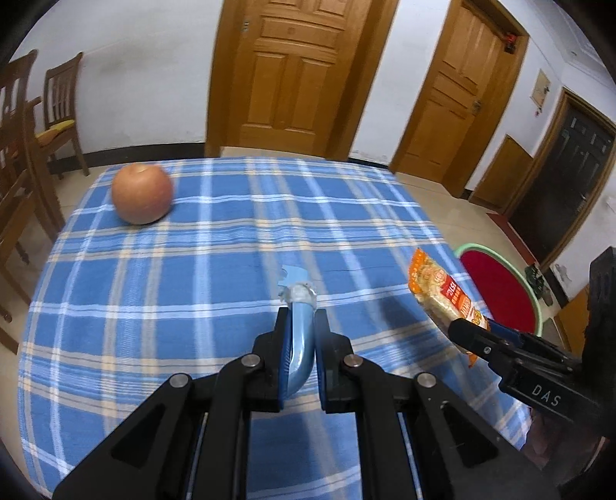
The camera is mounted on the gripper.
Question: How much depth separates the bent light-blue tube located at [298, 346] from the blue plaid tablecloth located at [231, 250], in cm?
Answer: 12.1

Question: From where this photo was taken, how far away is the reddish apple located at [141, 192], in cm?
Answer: 19.0

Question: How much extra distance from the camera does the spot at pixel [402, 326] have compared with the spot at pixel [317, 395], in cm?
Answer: 5.5

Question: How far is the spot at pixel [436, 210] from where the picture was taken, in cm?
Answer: 164.5

